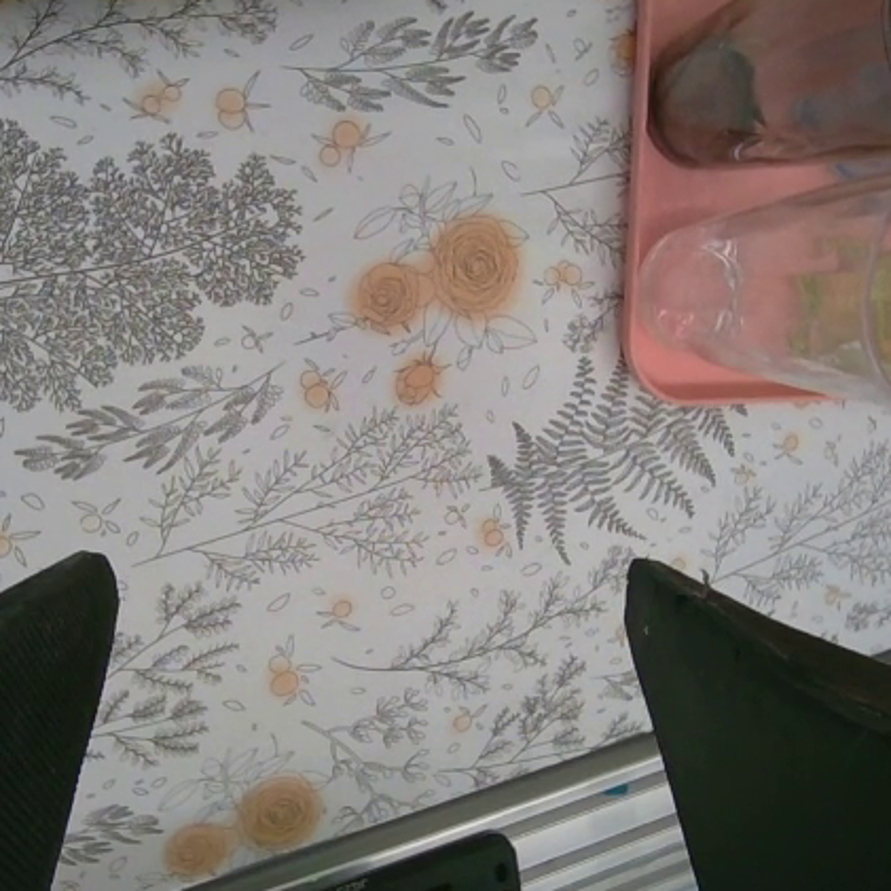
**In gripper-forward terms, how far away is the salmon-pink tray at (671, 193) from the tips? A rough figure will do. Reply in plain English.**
For the fingertips to be even with the salmon-pink tray, the arm must advance 26 cm.

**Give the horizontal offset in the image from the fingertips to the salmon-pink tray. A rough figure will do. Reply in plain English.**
The off-center distance of the salmon-pink tray from the gripper centerline is 14 cm right.

